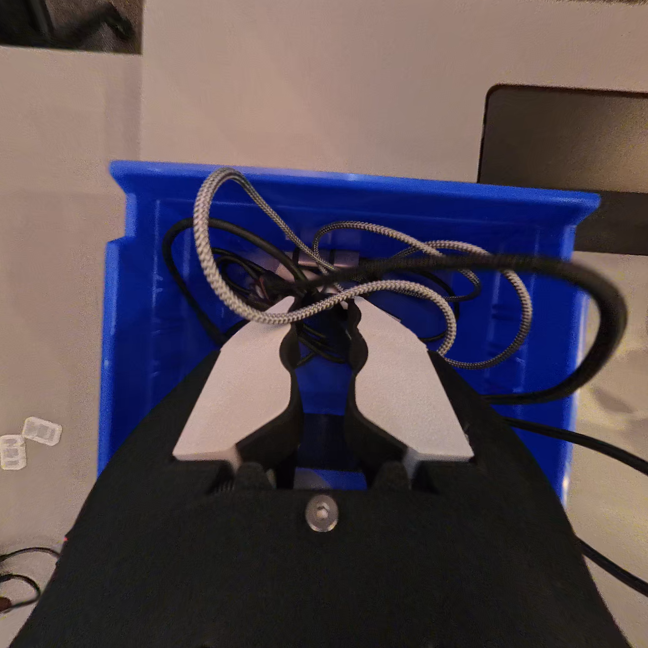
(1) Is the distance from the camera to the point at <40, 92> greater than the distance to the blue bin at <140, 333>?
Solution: yes
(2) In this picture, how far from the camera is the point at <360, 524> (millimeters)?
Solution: 47 millimeters
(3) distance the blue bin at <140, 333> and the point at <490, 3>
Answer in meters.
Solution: 0.339 meters
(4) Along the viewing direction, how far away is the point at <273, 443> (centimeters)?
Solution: 6.9 centimeters
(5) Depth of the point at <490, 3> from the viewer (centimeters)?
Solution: 20.7 centimeters
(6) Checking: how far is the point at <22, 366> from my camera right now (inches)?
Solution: 11.2 inches
